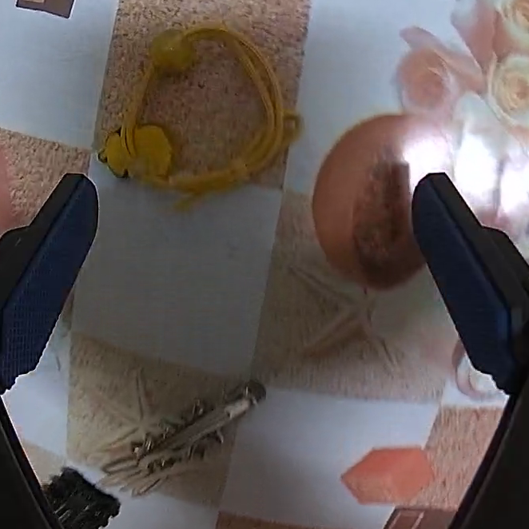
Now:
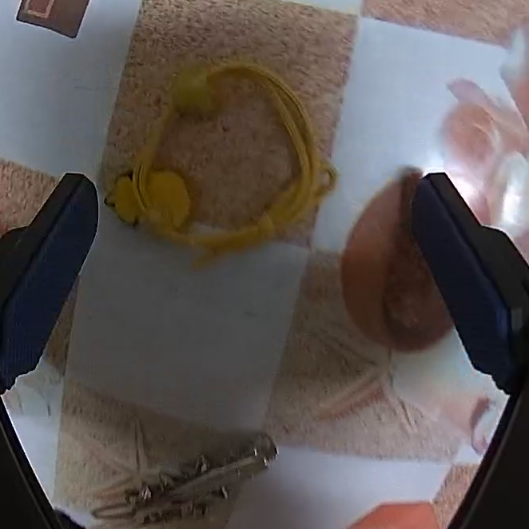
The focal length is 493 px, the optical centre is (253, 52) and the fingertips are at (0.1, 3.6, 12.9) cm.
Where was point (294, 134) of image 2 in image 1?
[261, 87]
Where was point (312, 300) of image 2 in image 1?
[287, 239]
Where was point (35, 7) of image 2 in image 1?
out of view
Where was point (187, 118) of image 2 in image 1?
[166, 78]
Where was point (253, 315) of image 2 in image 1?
[234, 254]
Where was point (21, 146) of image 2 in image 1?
[24, 118]
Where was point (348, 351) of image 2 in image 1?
[326, 288]
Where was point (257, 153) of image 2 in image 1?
[229, 105]
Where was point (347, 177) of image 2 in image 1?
[311, 123]
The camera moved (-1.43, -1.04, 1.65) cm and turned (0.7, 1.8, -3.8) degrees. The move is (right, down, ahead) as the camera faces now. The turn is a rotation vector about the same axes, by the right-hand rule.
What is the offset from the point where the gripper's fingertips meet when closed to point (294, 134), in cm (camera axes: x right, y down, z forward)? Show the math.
In image 1: (261, 87)
Lens distortion: small
Corrected for the turn = (261, 87) rotated by (-0.7, -1.8, 3.8) degrees = (243, 93)
Shift in x = 243 - 294 = -51 px
Pixels from centre = 243 - 253 = -10 px
Depth = (focal length * move right - pixels from centre * move ahead) / shift = (493 * (-1.43) - (-10) * 1.65) / (-51) = (-704.99 - (-16.5)) / (-51) = -688.49 / (-51) = 13.5 cm
Right of the camera = (x - centre x) * depth / focal length = (294 - 253) * 13.5 / 493 = 1.1 cm
Down from the camera = (y - centre y) * depth / focal length = (134 - 52) * 13.5 / 493 = 2.2 cm
From the fingertips = (right, down, depth) - fingertips = (1.1, 2.2, 13.5) - (0.1, 3.6, 12.9) = (1.0, -1.4, 0.6) cm
Is that point where the fingertips would close? maybe
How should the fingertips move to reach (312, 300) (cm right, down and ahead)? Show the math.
In image 1: (287, 239)
Lens distortion: too large to triangulate
Depth by eye: about 12.5 cm
Right of the camera: about 1.6 cm
Down from the camera: about 6.9 cm
From the fingertips = (right, down, depth) - fingertips = (1.6, 6.9, 12.5) - (0.1, 3.6, 12.9) = (1.5, 3.3, -0.4) cm
Is that point where the fingertips would close? no
